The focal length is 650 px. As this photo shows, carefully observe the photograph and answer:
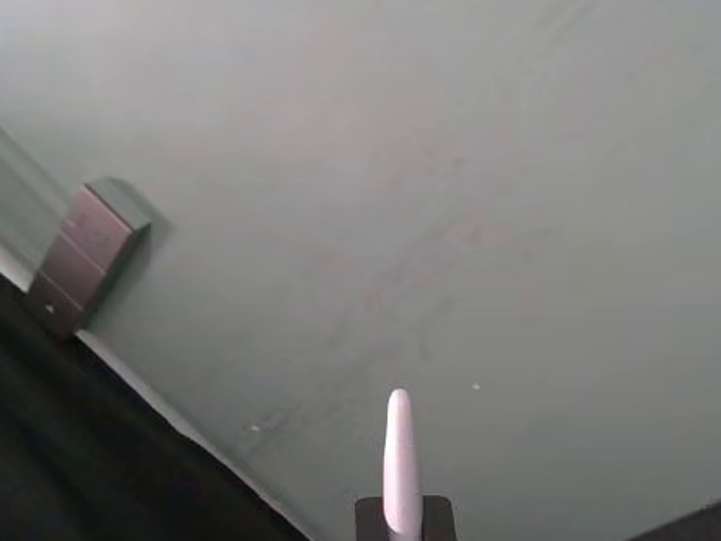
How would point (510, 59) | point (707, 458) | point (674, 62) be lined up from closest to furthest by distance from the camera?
1. point (674, 62)
2. point (510, 59)
3. point (707, 458)

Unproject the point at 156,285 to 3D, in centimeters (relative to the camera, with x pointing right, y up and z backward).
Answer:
(-28.6, -2.1, -90.1)

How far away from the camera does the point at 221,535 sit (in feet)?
3.130

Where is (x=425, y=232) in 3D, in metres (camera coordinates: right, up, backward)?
(0.073, 0.042, -0.723)

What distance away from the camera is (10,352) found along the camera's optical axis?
3.087ft

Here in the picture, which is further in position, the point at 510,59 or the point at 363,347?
the point at 363,347

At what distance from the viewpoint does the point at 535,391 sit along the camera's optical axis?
756 mm

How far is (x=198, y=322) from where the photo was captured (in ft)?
2.963

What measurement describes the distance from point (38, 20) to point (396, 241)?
1.691 ft

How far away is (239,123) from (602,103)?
1.296 feet

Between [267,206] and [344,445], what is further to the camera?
[344,445]

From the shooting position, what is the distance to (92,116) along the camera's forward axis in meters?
0.818

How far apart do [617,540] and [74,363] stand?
2.607 ft

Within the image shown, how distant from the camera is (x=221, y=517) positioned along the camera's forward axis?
95.3 centimetres

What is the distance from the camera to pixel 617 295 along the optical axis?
0.674m

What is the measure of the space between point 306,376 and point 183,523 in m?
0.311

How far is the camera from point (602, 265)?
668mm

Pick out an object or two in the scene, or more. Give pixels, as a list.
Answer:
- spoon handle (401, 492)
